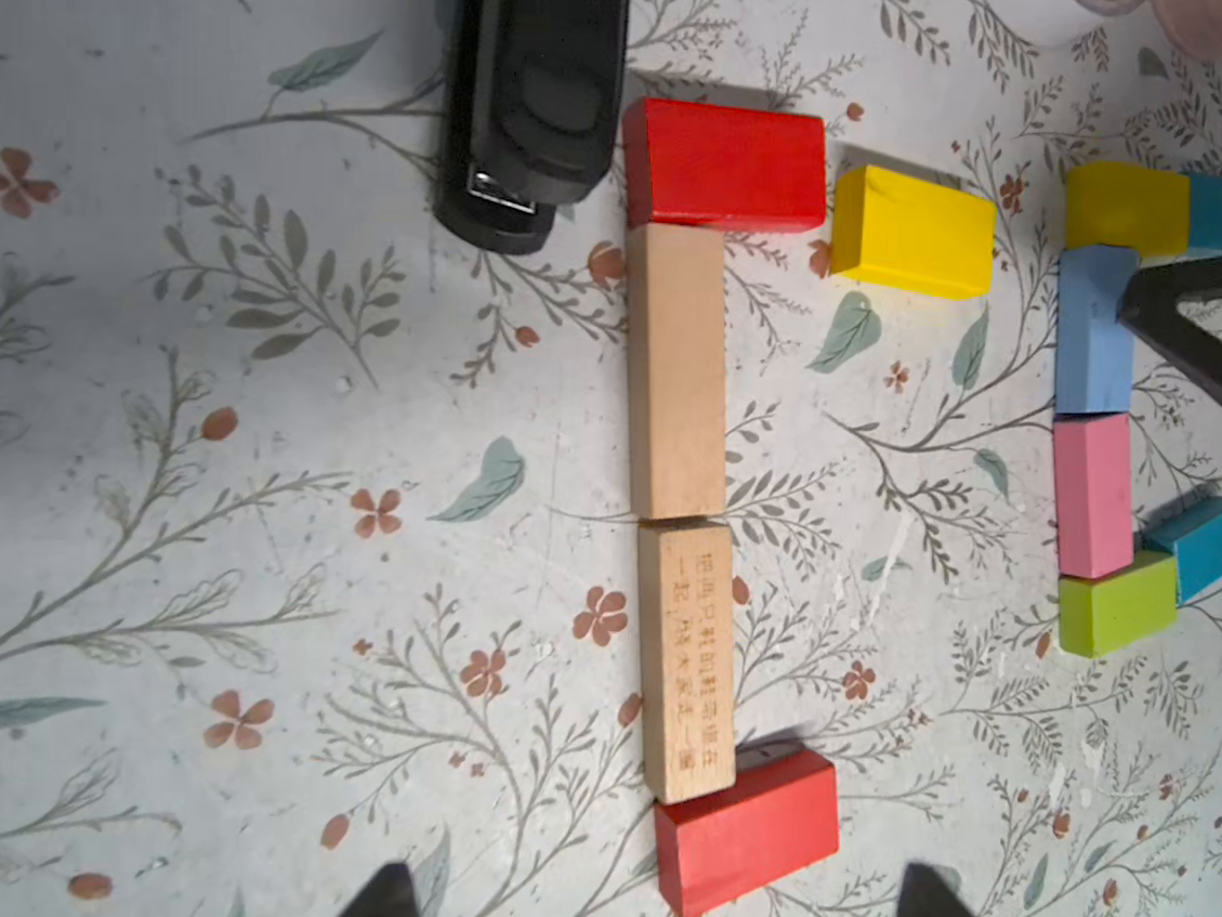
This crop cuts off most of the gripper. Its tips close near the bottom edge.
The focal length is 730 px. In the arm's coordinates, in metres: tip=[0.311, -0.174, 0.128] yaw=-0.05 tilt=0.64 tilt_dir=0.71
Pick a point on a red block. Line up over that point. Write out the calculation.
Red block: pixel (731, 169)
Going straight down, the gripper lands at: (456, 678)
Error right in the image ≈ 0.072 m
Error up in the image ≈ 0.129 m
Image right, in the arm's axes = (cos(yaw), sin(yaw)) = (cos(-0.05), sin(-0.05)) = (0.999, -0.050)
Image up, in the arm's axes = (-sin(yaw), cos(yaw)) = (0.050, 0.999)
Move = error right × image right + error up × image up = 0.072 × (0.999, -0.050) + 0.129 × (0.050, 0.999) = (0.078, 0.125) m
Goal = tip + move = (0.311, -0.174) + (0.078, 0.125) = (0.389, -0.049) m
Distance to move = √(0.078² + 0.125²) = 0.147 m
Lined up before moving (within 0.02 m)? 0.147 ≥ 0.02, so no
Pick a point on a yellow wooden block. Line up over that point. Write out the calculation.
Yellow wooden block: pixel (1113, 611)
Going straight down, the gripper lands at: (456, 678)
Error right in the image ≈ 0.265 m
Error up in the image ≈ -0.006 m (measured parallel to the ground, though from here the point appears above the landing spot)
Image right, in the arm's axes = (cos(yaw), sin(yaw)) = (cos(-0.05), sin(-0.05)) = (0.999, -0.050)
Image up, in the arm's axes = (-sin(yaw), cos(yaw)) = (0.050, 0.999)
Move = error right × image right + error up × image up = 0.265 × (0.999, -0.050) + (-0.006) × (0.050, 0.999) = (0.264, -0.019) m
Goal = tip + move = (0.311, -0.174) + (0.264, -0.019) = (0.575, -0.193) m
Distance to move = √(0.264² + (-0.019)²) = 0.265 m
Lined up before moving (within 0.02 m)? 0.265 ≥ 0.02, so no
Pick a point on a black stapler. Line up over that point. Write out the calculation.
Black stapler: pixel (536, 65)
Going straight down, the gripper lands at: (456, 678)
Error right in the image ≈ 0.006 m
Error up in the image ≈ 0.127 m
Image right, in the arm's axes = (cos(yaw), sin(yaw)) = (cos(-0.05), sin(-0.05)) = (0.999, -0.050)
Image up, in the arm's axes = (-sin(yaw), cos(yaw)) = (0.050, 0.999)
Move = error right × image right + error up × image up = 0.006 × (0.999, -0.050) + 0.127 × (0.050, 0.999) = (0.012, 0.127) m
Goal = tip + move = (0.311, -0.174) + (0.012, 0.127) = (0.323, -0.047) m
Distance to move = √(0.012² + 0.127²) = 0.128 m
Lined up before moving (within 0.02 m)? 0.128 ≥ 0.02, so no
